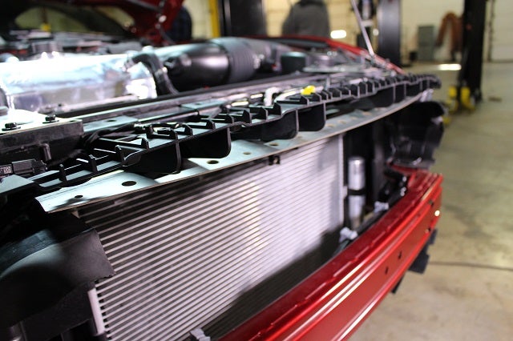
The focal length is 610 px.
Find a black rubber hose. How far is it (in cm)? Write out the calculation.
Position in the image: (156, 72)
Opposite edges: (141, 52), (171, 93)
Size in the image = sqrt((171 - 141)**2 + (93 - 52)**2) = 51 px
Real size ~ 12.0 cm
Distance = focal length * real size / size in the image = 610 * 12.0 / 51 = 143.5 cm
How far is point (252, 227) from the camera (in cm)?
125.8
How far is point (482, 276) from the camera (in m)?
1.797
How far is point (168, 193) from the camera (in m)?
1.109
